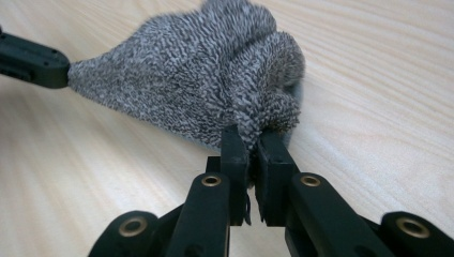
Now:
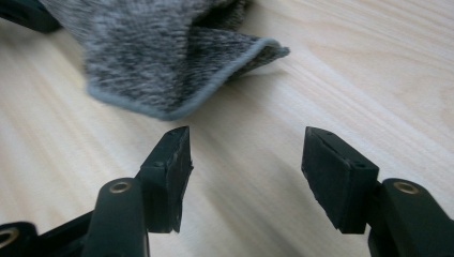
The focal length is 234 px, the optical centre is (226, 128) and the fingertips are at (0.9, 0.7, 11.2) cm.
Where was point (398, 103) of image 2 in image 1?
[400, 189]
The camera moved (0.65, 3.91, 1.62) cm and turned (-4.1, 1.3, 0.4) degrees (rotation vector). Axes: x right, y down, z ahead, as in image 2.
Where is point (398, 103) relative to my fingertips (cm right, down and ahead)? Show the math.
In image 1: (400, 189)
Lens distortion: small
Corrected for the turn = (400, 189) rotated by (4.1, -1.3, -0.4) degrees = (390, 169)
Parallax in y = 169 − 103 = 66 px
Pixels from centre = 169 − 128 = 41 px
Depth = (focal length × move down − pixels from centre × move ahead) ÷ parallax = (234 × 3.91 − 41 × 1.62) ÷ 66 = (914.94 − 66.42) ÷ 66 = 848.52 ÷ 66 = 12.9 cm
Right of the camera = (x − centre x) × depth ÷ focal length = (398 − 226) × 12.9 ÷ 234 = 9.5 cm
Down from the camera = (y − centre y) × depth ÷ focal length = (103 − 128) × 12.9 ÷ 234 = -1.4 cm
Offset = (right, down, depth) − fingertips = (9.5, -1.4, 12.9) − (0.9, 0.7, 11.2) = (8.6, -2.1, 1.7) cm
Is that point where the fingertips would close? no
